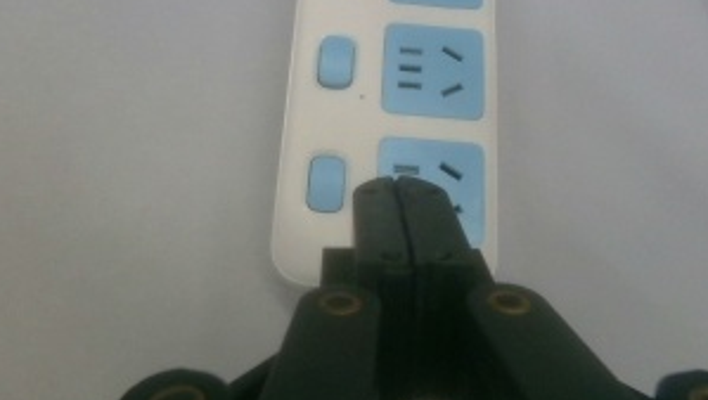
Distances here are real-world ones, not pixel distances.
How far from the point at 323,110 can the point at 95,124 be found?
91 mm

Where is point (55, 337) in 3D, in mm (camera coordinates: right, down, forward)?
(-102, 47, 175)

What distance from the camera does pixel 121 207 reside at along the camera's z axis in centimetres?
18.7

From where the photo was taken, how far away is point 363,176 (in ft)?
0.54

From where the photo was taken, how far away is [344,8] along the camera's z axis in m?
0.18

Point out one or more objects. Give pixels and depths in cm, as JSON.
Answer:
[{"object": "small blue switch", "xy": [325, 183], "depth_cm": 16.4}]

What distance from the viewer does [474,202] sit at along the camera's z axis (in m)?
0.16

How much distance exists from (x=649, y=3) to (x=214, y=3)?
18.7 cm

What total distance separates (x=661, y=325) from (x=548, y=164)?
71 mm

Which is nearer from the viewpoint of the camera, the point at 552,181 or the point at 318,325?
the point at 318,325

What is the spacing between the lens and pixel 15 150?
18.9cm

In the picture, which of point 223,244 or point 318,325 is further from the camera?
point 223,244

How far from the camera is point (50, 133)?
0.19 metres

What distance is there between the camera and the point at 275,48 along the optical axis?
205 millimetres

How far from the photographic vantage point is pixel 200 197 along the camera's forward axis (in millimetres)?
189

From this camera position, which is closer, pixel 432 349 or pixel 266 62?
pixel 432 349

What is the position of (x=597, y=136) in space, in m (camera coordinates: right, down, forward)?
(0.097, -0.026, 0.205)

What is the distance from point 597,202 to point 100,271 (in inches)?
7.30
